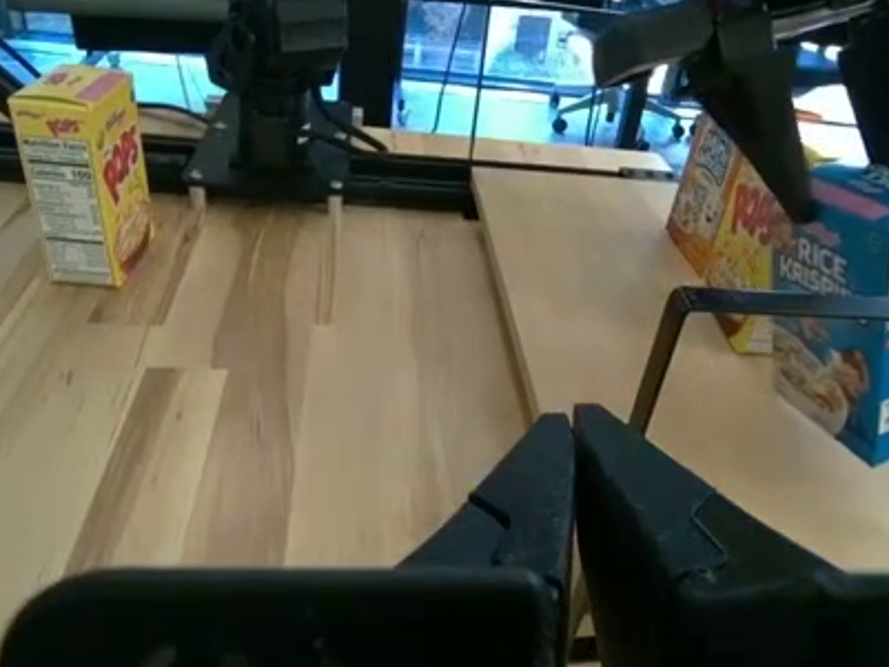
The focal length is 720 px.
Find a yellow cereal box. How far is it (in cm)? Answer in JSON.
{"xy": [74, 111], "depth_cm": 39.9}
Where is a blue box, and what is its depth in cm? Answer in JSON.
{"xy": [885, 244], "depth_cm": 28.9}
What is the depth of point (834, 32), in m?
0.317
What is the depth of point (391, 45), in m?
0.981
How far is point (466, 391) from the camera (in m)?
0.435
